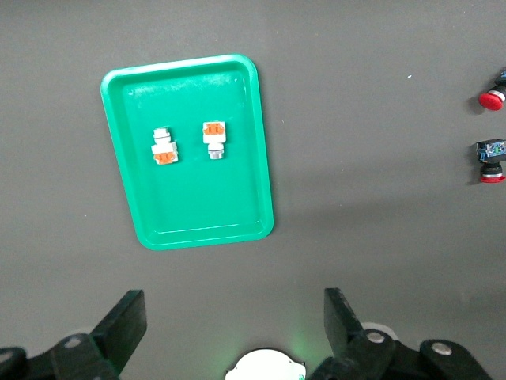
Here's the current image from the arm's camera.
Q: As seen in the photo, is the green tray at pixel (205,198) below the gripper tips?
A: No.
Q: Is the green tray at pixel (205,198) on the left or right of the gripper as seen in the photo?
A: Hmm, left.
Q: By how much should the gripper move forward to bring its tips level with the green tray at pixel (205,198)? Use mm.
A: Something like 430 mm.
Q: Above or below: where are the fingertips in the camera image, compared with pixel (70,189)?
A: In the camera image, the fingertips are below pixel (70,189).
